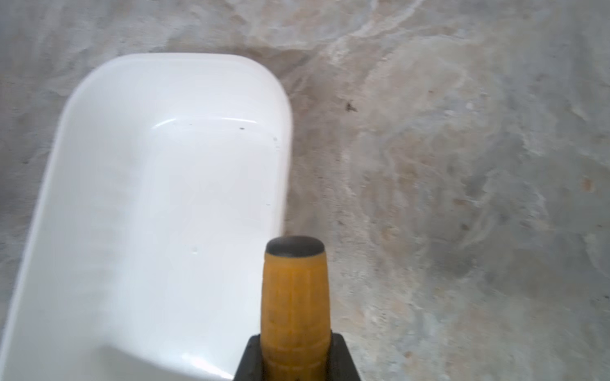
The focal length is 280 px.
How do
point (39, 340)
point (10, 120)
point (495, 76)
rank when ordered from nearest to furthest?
point (39, 340)
point (495, 76)
point (10, 120)

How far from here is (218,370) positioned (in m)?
0.21

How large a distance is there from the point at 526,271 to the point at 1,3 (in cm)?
58.9

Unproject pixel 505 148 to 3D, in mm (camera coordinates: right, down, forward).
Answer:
(149, -30, 203)

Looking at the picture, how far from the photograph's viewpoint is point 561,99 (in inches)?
7.98

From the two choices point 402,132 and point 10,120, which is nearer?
point 402,132

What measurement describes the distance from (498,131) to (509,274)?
9.7cm

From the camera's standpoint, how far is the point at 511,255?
0.19m

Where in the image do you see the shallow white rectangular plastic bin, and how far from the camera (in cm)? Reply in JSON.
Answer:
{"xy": [158, 193], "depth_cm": 24.0}

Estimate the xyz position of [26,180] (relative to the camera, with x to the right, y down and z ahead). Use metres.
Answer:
(-0.273, -0.010, 0.272)

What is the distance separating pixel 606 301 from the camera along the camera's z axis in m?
0.18

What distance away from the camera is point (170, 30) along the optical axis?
0.27 m

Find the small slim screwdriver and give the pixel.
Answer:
[294,291]

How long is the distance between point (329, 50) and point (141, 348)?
27.4 cm

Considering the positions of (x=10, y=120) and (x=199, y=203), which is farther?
(x=10, y=120)

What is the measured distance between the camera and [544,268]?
0.619 ft

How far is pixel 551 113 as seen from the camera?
7.97 inches

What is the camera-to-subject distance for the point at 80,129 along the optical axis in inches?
7.95
